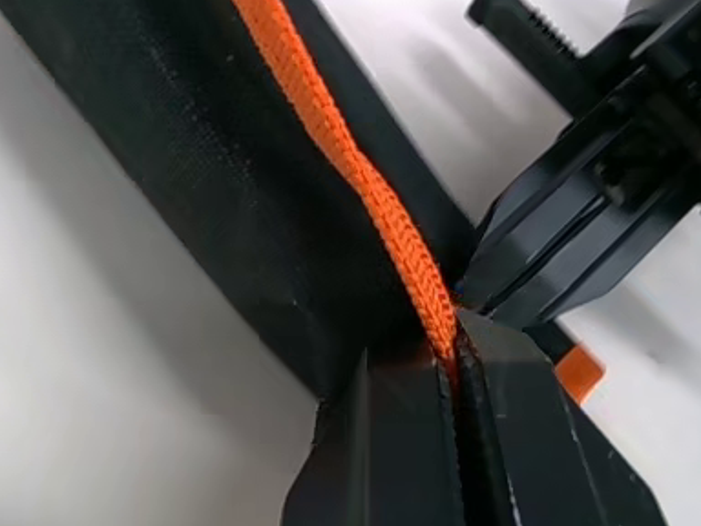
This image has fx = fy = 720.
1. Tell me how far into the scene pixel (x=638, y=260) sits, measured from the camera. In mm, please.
162 millimeters.
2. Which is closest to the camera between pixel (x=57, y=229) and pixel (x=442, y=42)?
Pixel (x=57, y=229).
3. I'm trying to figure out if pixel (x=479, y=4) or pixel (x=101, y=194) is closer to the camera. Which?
Pixel (x=101, y=194).
